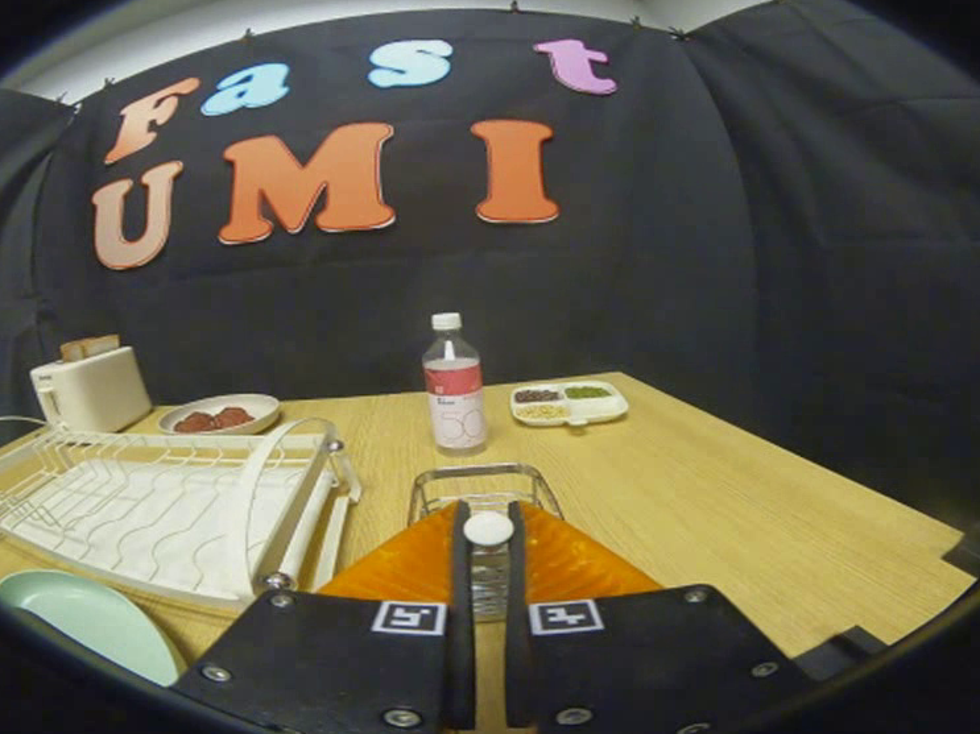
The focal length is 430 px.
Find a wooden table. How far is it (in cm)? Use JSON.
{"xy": [741, 511], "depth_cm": 26.2}
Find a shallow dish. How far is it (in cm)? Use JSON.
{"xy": [219, 413], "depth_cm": 60.7}
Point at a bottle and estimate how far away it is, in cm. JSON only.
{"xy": [455, 382], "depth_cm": 43.2}
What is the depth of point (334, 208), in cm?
70.5
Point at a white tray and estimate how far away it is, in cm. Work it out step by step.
Position in the image: (570, 401)
Opposite edges: (510, 410), (625, 399)
Span in the image = √((625 - 510)² + (410 - 399)²) = 116 px
Actual span ≈ 16.0 cm
Depth = focal length × actual span / span in the image = 430 × 16.0 / 116 = 59.3 cm
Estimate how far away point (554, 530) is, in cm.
11.7
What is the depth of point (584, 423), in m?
0.51
